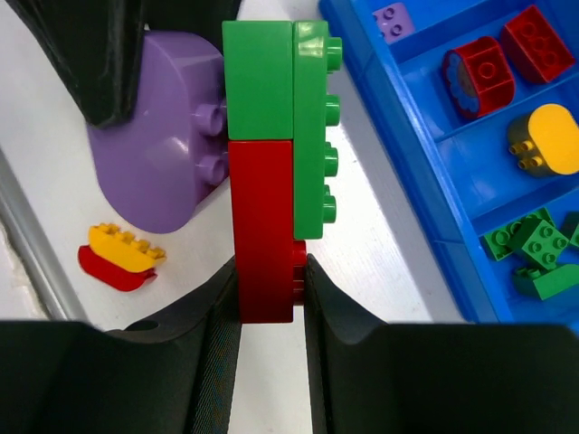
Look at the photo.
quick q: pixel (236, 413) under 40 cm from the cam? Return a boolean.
true
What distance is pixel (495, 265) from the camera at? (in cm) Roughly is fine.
33 cm
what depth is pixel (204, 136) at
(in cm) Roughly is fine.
10 cm
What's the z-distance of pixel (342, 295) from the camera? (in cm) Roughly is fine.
10 cm
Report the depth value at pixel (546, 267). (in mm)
297 mm
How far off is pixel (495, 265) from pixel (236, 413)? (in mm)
280 mm
